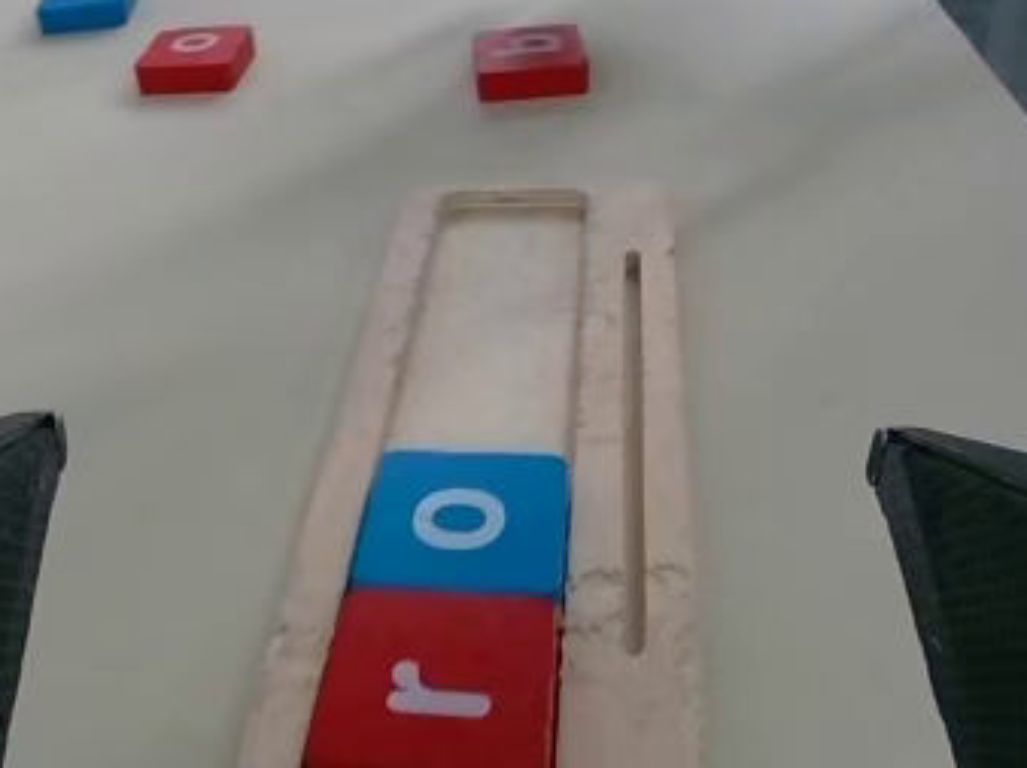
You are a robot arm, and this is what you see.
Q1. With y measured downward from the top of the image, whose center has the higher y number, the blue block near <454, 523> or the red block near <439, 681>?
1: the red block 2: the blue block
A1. 1

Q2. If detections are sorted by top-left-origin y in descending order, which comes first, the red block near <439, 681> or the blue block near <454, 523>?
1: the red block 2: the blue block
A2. 1

